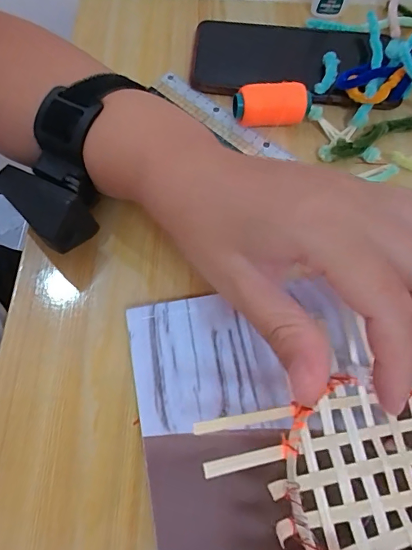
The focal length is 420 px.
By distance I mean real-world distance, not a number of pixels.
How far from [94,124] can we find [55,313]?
11.5 centimetres

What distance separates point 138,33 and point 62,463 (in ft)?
1.12

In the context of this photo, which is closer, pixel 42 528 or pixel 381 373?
pixel 381 373

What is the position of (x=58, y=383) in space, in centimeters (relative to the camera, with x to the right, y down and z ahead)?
(-8.4, 6.0, 23.8)

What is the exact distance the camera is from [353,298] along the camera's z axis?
6.20 inches

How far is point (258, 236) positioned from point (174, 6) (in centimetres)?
30.5

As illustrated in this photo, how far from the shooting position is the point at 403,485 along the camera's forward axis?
0.721ft

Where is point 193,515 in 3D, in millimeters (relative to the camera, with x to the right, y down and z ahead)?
(-8, 115, 218)

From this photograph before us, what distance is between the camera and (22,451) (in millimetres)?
226

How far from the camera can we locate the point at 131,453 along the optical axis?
0.751 ft

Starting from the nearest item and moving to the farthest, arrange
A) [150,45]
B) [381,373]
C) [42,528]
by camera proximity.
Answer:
[381,373] < [42,528] < [150,45]

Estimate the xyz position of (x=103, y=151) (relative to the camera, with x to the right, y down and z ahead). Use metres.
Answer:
(-0.056, -0.067, 0.214)

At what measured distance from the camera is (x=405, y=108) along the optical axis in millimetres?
340

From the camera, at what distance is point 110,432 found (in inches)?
9.11

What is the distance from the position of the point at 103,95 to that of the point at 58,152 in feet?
0.14

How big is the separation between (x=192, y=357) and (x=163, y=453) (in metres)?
0.05

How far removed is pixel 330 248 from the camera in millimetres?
154

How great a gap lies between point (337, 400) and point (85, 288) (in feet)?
0.50

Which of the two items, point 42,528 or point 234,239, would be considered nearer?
point 234,239

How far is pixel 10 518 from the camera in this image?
214mm

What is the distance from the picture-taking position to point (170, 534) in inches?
8.50

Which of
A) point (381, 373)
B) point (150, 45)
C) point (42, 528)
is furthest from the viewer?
point (150, 45)

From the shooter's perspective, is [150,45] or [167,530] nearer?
[167,530]
